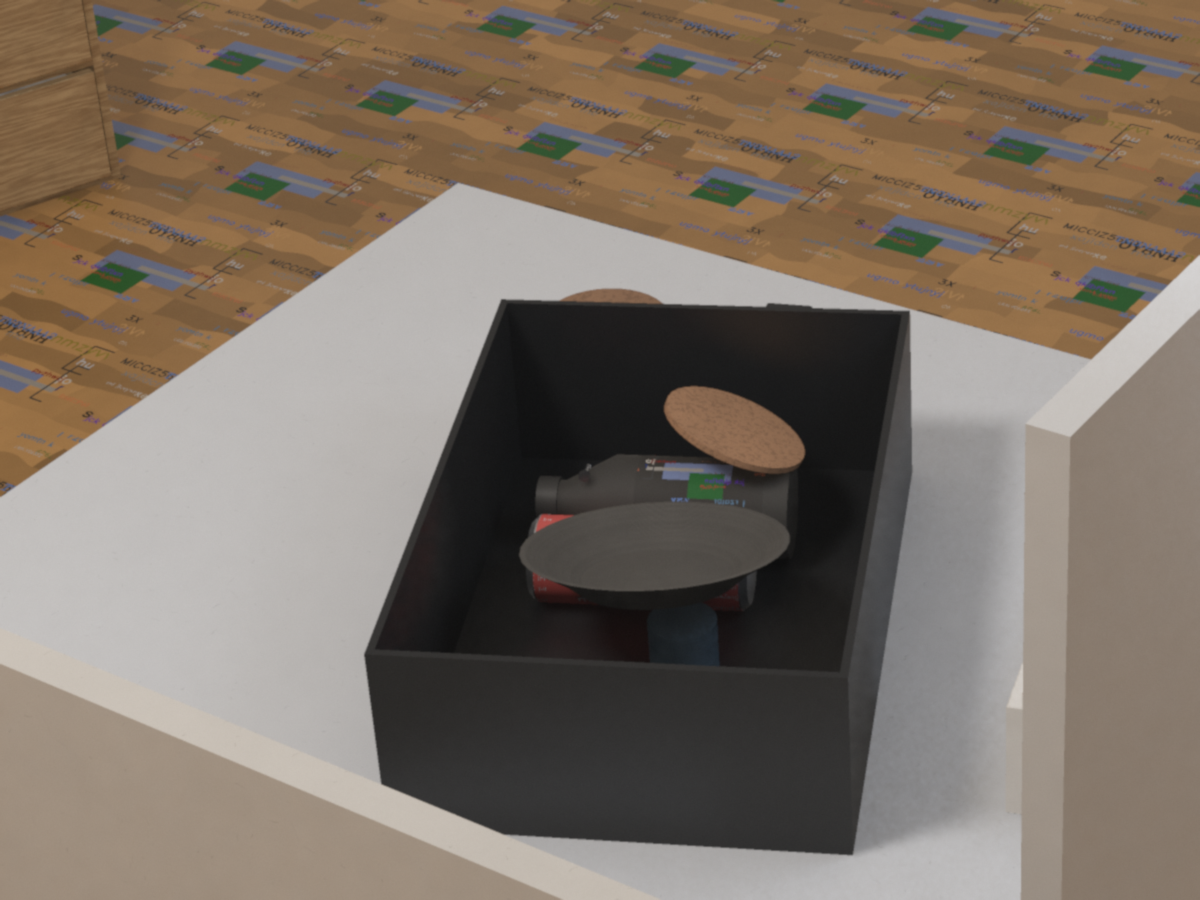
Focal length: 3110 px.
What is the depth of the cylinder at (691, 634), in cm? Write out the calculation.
Real size ≈ 4.1 cm
Edges: (648, 637), (717, 633)
Size in pixels = √((717 − 648)² + (637 − 633)²) = 69 px
Distance = focal length × real size ÷ size in pixels = 3110 × 4.1 ÷ 69 = 184.8 cm
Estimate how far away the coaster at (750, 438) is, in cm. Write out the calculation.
Real size ≈ 9.1 cm
Edges: (668, 397), (800, 463)
Size in pixels = √((800 − 668)² + (463 − 397)²) = 148 px
Distance = focal length × real size ÷ size in pixels = 3110 × 9.1 ÷ 148 = 191.2 cm
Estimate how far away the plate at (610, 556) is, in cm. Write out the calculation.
Real size ≈ 15.0 cm
Edges: (520, 556), (778, 556)
Size in pixels = 778 − 520 = 258 px
Distance = focal length × real size ÷ size in pixels = 3110 × 15.0 ÷ 258 = 180.8 cm
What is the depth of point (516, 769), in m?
1.692
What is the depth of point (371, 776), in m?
1.771
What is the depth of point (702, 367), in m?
1.976
